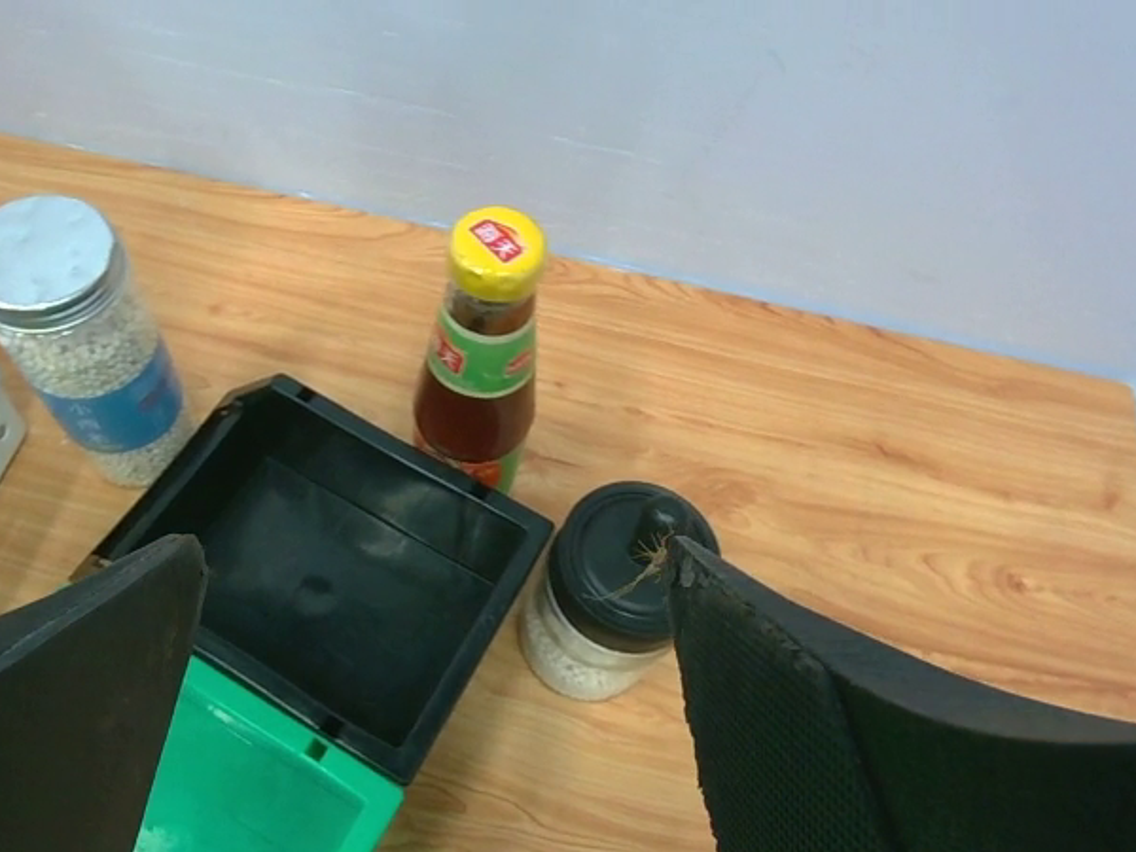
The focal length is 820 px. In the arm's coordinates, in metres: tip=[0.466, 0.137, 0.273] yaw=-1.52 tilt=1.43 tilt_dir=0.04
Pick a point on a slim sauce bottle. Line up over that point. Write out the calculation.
Slim sauce bottle: pixel (478, 377)
Spot straight below the gripper: (408, 752)
Error right in the image ~ 0.021 m
Error up in the image ~ 0.120 m
Image right, in the arm's axes = (cos(yaw), sin(yaw)) = (cos(-1.52), sin(-1.52)) = (0.051, -0.999)
Image up, in the arm's axes = (-sin(yaw), cos(yaw)) = (0.999, 0.051)
Move = error right * image right + error up * image up = 0.021 * (0.051, -0.999) + 0.120 * (0.999, 0.051) = (0.121, -0.015) m
Target = tip + move = (0.466, 0.137) + (0.121, -0.015) = (0.587, 0.122) m
Length of the move = sqrt(0.121**2 + (-0.015)**2) = 0.122 m
Lined up before the move (within 0.02 m)? 0.122 >= 0.02, so no
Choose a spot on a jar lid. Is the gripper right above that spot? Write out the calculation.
Jar lid: pixel (36, 256)
Spot straight below the gripper: (408, 752)
Error right in the image ~ -0.144 m
Error up in the image ~ 0.158 m
Image right, in the arm's axes = (cos(yaw), sin(yaw)) = (cos(-1.52), sin(-1.52)) = (0.051, -0.999)
Image up, in the arm's axes = (-sin(yaw), cos(yaw)) = (0.999, 0.051)
Move = error right * image right + error up * image up = -0.144 * (0.051, -0.999) + 0.158 * (0.999, 0.051) = (0.150, 0.152) m
Target = tip + move = (0.466, 0.137) + (0.150, 0.152) = (0.616, 0.289) m
Length of the move = sqrt(0.150**2 + 0.152**2) = 0.214 m
Lined up (within 0.02 m)? 0.214 >= 0.02, so no
